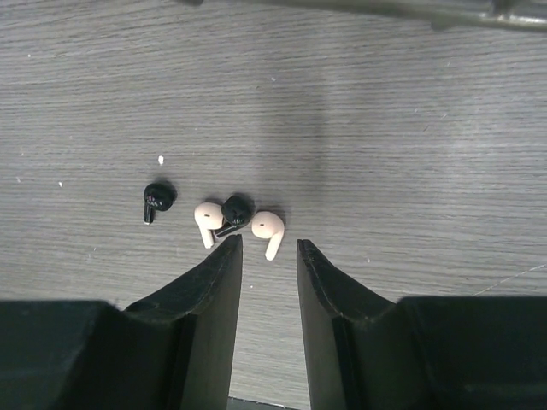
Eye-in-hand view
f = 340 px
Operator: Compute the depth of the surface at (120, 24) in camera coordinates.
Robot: 6.8 inches.
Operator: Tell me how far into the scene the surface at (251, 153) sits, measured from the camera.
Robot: 7.1 inches.
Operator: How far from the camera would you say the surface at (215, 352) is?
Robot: 3.3 inches.
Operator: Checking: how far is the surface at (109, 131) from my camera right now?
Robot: 7.7 inches.
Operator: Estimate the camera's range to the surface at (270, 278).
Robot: 8.2 inches.
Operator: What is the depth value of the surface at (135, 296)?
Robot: 9.5 inches.
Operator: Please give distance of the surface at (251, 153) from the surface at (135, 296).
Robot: 5.6 inches.
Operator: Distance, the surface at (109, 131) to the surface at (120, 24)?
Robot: 2.3 inches.
